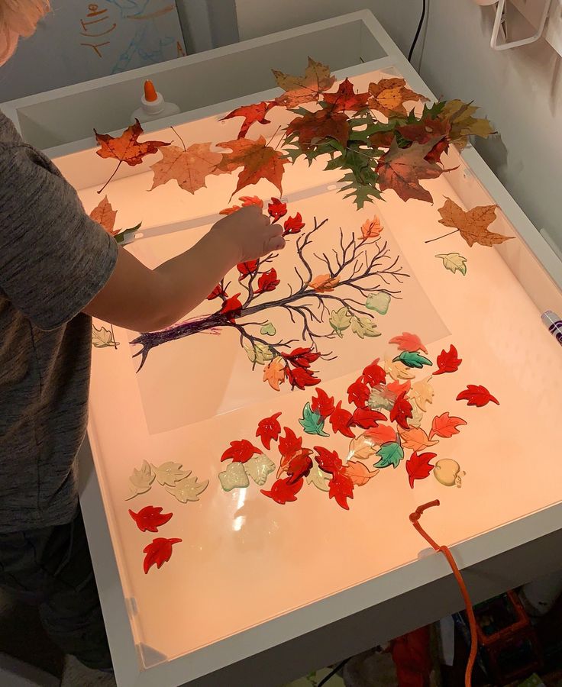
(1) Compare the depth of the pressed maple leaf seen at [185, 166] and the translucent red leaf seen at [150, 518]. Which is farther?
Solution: The pressed maple leaf
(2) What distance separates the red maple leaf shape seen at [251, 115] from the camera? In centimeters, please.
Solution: ~144.3 cm
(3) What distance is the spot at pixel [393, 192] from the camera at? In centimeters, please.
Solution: ~138.2 cm
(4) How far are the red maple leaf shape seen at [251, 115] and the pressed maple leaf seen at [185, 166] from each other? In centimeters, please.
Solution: ~11.8 cm
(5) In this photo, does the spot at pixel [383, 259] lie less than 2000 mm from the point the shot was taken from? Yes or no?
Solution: Yes
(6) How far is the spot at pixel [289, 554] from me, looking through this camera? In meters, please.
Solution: ~1.139 m
